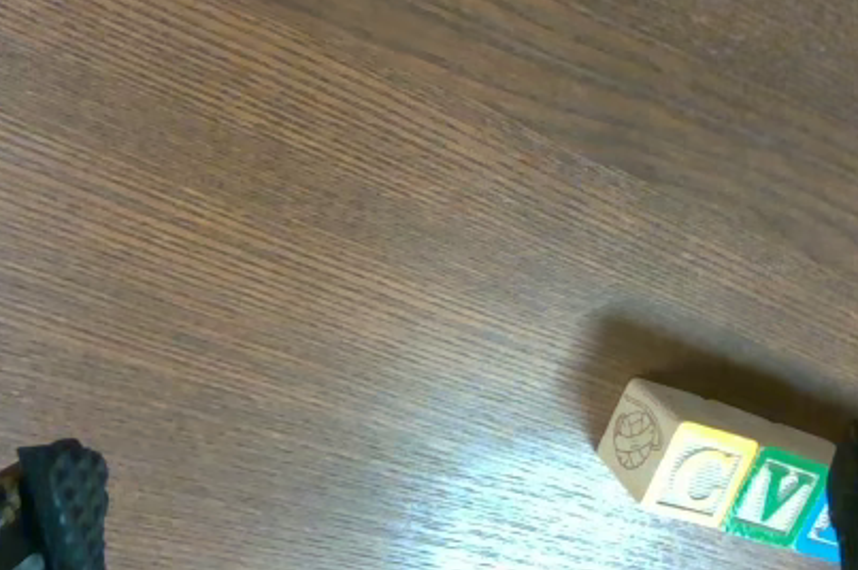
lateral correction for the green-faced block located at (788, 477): right
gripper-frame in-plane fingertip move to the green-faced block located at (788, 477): right by 10.5 cm, down by 8.8 cm
